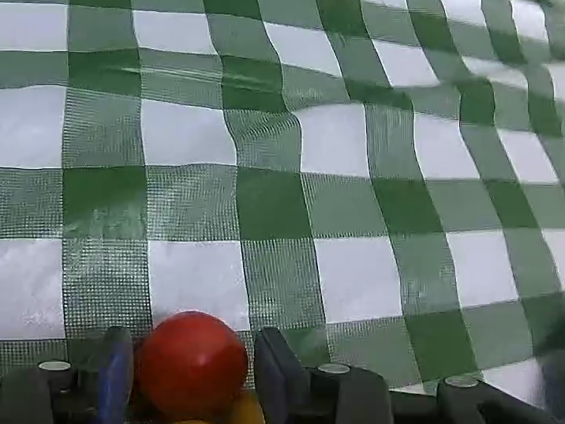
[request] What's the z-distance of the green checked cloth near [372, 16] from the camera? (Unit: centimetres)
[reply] 28.9 centimetres
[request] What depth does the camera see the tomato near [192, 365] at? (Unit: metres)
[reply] 0.152 metres
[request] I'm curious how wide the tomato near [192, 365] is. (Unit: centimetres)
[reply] 3.0 centimetres
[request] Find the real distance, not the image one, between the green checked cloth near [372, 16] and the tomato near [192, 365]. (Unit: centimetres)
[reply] 21.7 centimetres
